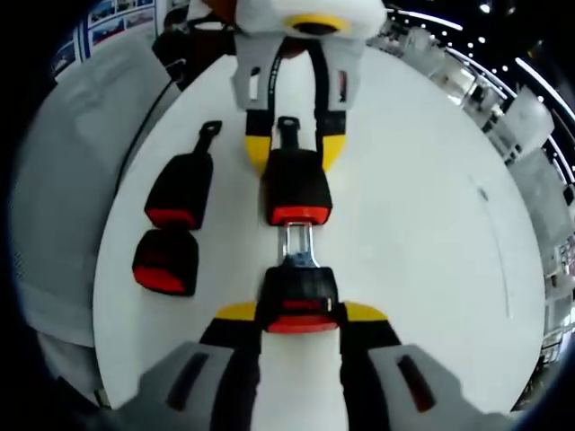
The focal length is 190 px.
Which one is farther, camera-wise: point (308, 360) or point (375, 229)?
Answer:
point (375, 229)
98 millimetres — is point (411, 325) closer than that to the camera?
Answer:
nope
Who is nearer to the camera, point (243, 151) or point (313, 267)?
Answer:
point (313, 267)
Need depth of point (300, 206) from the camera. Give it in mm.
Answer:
137
